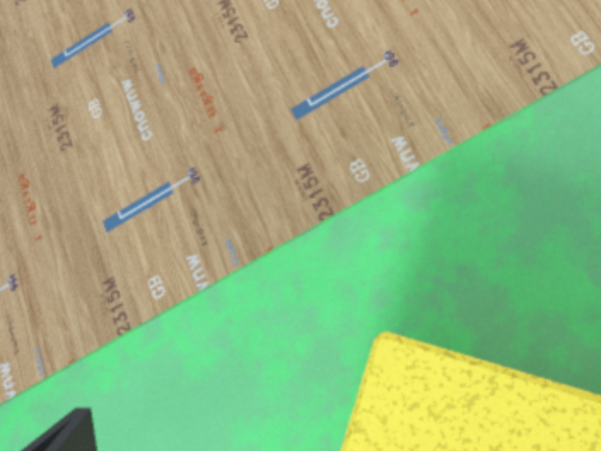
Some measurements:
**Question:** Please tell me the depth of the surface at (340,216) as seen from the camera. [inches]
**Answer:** about 9.3 inches

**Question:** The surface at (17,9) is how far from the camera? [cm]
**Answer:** about 125.6 centimeters

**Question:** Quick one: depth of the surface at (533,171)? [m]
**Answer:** about 0.216 meters

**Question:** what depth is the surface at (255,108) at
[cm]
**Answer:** about 100.9 centimeters

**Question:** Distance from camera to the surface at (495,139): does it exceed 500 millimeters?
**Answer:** no

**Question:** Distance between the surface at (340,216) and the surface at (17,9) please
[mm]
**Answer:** about 1212 millimeters

